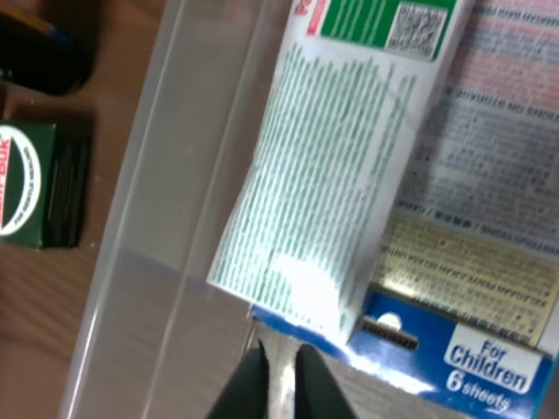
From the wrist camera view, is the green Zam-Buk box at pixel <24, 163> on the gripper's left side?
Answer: Yes
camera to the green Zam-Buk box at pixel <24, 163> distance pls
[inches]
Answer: 8 inches.
